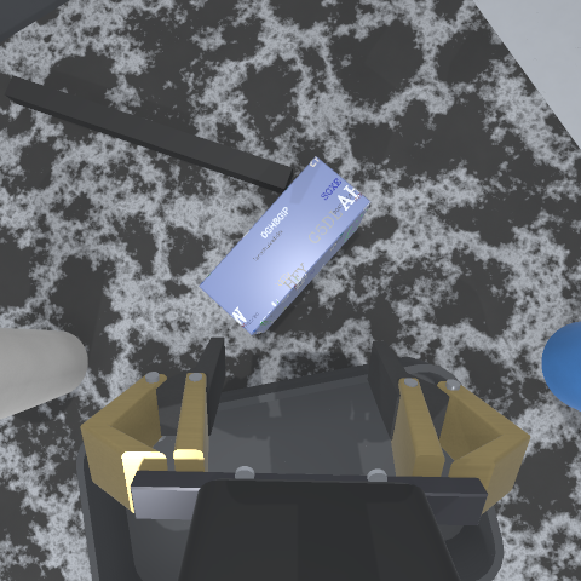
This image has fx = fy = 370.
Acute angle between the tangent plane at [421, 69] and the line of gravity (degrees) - 90°
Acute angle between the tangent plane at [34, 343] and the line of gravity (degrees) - 3°
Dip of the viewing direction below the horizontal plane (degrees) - 84°
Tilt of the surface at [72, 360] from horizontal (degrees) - 86°
